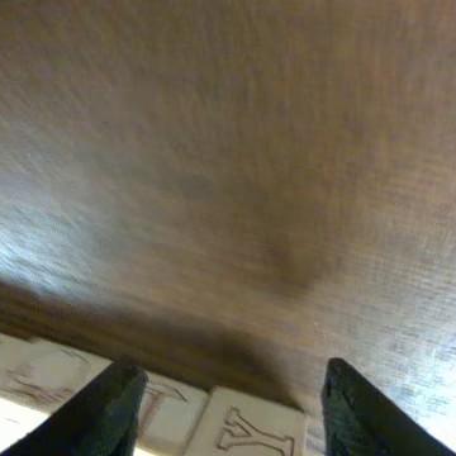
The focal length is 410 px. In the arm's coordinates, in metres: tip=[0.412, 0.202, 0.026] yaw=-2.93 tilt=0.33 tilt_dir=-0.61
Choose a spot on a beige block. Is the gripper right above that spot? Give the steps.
Beige block: pixel (248, 426)
Going straight down, the gripper lands at: (251, 325)
Gap right in the image ~ 0.002 m
Gap up in the image ~ -0.026 m
Image right, in the arm's axes = (cos(yaw), sin(yaw)) = (cos(-2.93), sin(-2.93)) = (-0.978, -0.210)
Image up, in the arm's axes = (-sin(yaw), cos(yaw)) = (0.210, -0.978)
Move = gap right * image right + gap up * image up = 0.002 * (-0.978, -0.210) + (-0.026) * (0.210, -0.978) = (-0.007, 0.025) m
New position = tip + move = (0.412, 0.202) + (-0.007, 0.025) = (0.405, 0.227) m
Length of the move = sqrt((-0.007)**2 + 0.025**2) = 0.026 m
Lined up (within 0.02 m)? 0.026 >= 0.02, so no
